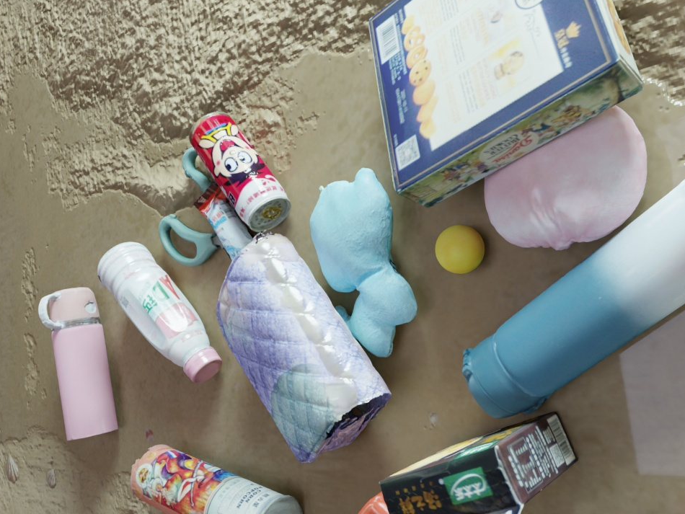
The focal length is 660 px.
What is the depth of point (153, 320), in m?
0.748
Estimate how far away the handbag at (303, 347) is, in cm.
62.9
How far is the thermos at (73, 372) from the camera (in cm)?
88.5
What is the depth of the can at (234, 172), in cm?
69.6
